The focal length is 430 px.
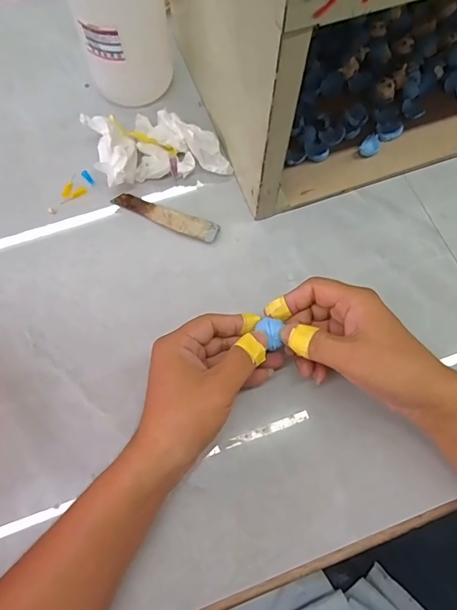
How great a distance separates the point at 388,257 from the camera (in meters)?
0.44

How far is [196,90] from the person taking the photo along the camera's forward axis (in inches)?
20.24

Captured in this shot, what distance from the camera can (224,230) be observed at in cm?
44.9

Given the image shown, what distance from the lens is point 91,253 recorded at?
17.25 inches

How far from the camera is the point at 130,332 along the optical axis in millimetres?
414

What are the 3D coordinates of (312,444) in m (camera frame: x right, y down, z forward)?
(0.074, 0.121, 0.377)

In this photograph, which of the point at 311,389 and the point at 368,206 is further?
the point at 368,206

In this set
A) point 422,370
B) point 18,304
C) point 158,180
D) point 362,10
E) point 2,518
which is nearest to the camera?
point 362,10

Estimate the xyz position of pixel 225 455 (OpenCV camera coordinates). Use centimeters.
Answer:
(-0.2, 13.1, 37.5)

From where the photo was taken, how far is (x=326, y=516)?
35.6 cm

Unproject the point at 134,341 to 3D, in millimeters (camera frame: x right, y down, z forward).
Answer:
(-90, 35, 412)

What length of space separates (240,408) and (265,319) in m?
0.09

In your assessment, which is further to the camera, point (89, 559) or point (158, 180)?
point (158, 180)

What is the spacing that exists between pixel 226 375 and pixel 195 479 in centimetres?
10.9

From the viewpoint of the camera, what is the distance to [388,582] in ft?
1.52

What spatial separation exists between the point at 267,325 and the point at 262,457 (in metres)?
0.12

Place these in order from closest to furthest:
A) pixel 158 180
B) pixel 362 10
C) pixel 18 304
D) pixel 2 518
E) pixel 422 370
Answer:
pixel 362 10, pixel 422 370, pixel 2 518, pixel 18 304, pixel 158 180

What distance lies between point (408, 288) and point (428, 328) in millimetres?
43

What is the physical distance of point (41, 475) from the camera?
368 millimetres

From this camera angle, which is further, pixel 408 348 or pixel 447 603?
pixel 447 603

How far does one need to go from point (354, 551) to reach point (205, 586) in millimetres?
124

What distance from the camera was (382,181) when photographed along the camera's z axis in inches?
18.41

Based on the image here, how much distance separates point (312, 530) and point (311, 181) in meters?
0.33
